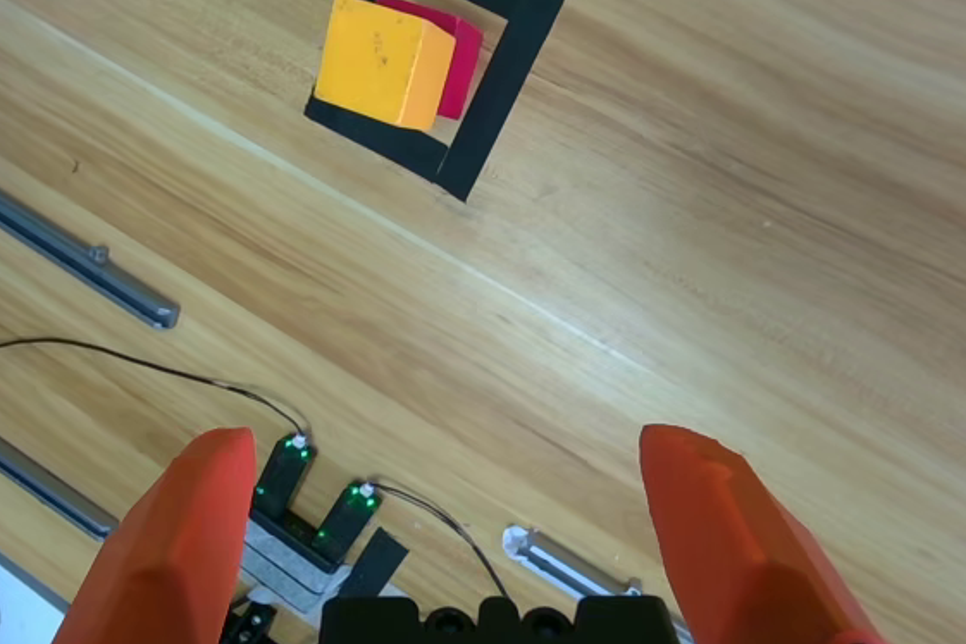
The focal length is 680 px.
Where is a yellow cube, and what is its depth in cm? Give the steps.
Location: (384, 57)
Edges: (326, 48), (444, 80)
Span in the image = √((444 − 326)² + (80 − 48)²) = 122 px
Actual span ≈ 5.1 cm
Distance = focal length × actual span / span in the image = 680 × 5.1 / 122 = 28.4 cm
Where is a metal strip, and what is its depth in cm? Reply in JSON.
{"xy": [86, 260], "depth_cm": 42.7}
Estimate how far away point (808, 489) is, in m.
0.334
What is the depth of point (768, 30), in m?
0.281
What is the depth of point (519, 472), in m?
0.386
